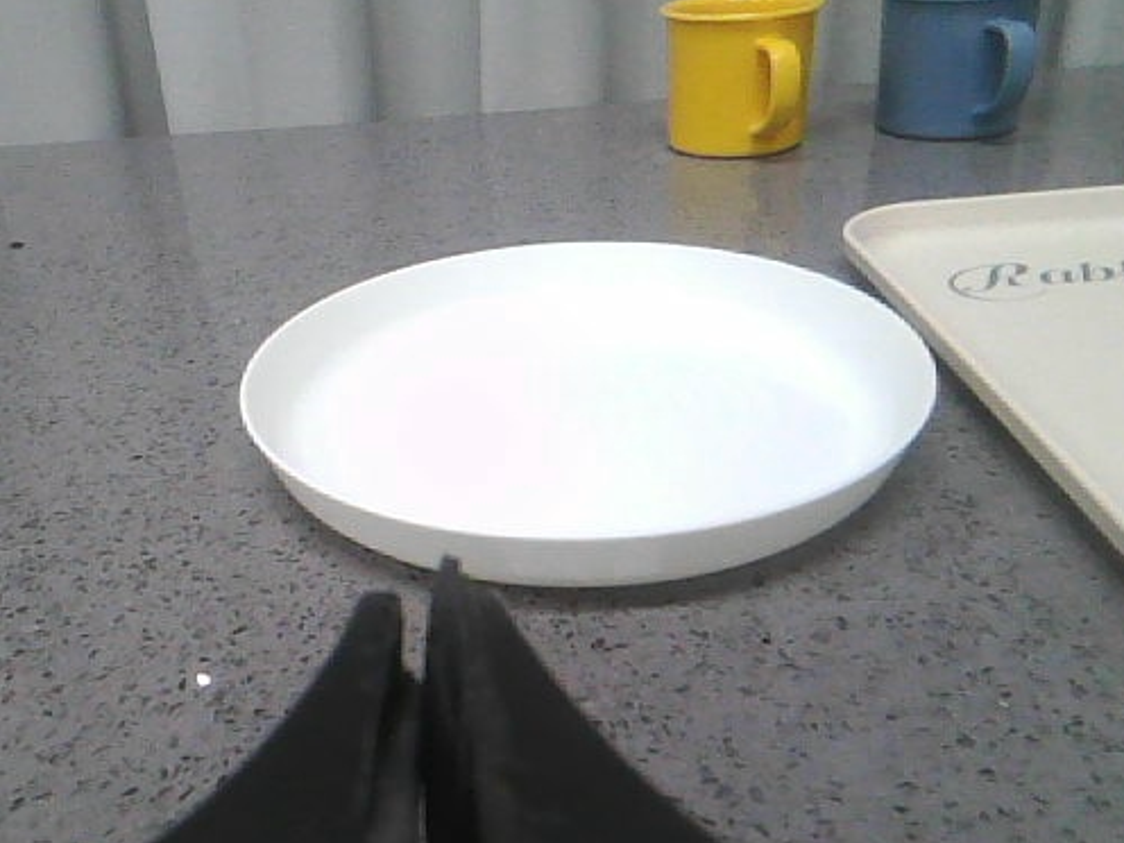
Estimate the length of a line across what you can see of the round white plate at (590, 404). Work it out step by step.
Real span ≈ 17.0 cm
Edges: (241, 414), (930, 414)
Span in pixels = 930 − 241 = 689 px
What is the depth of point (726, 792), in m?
0.193
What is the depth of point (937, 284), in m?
0.388
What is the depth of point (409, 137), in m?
0.664
